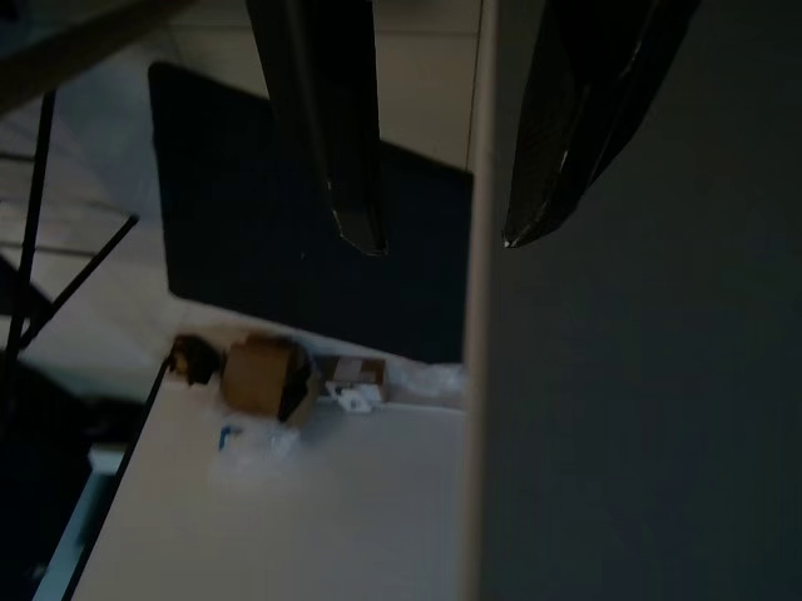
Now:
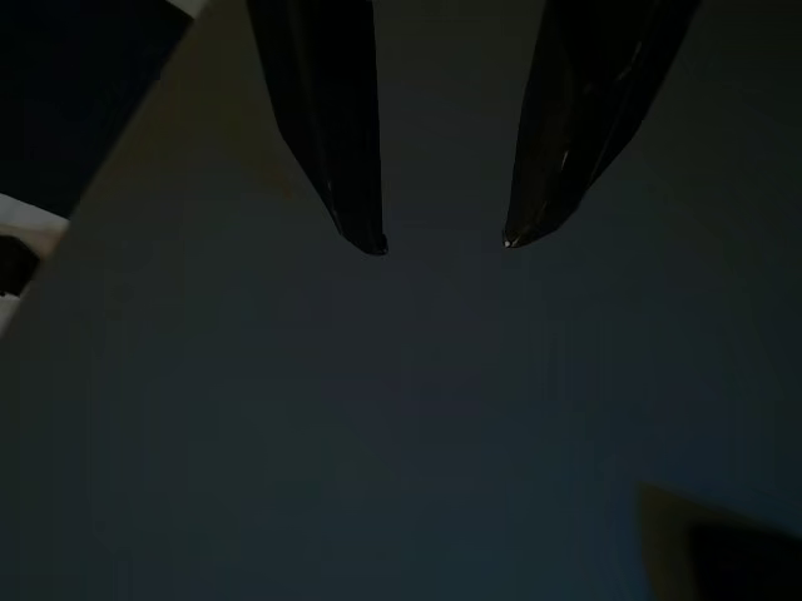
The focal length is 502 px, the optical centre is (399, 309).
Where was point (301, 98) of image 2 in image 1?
on the gripper
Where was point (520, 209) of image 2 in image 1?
on the gripper
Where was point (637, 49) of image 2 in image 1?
on the gripper
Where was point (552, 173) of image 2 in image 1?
on the gripper
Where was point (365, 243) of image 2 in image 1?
on the gripper
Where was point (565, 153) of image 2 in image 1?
on the gripper
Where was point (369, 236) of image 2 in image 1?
on the gripper
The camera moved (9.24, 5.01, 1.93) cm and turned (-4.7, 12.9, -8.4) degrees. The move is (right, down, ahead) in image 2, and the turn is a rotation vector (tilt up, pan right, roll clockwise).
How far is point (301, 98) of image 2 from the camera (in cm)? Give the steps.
Match in image 1: it moves with the camera, so can't triangulate
Depth by eye: about 7.0 cm
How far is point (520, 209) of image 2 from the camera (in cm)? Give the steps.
Match in image 1: it moves with the camera, so can't triangulate
Depth by eye: about 9.9 cm
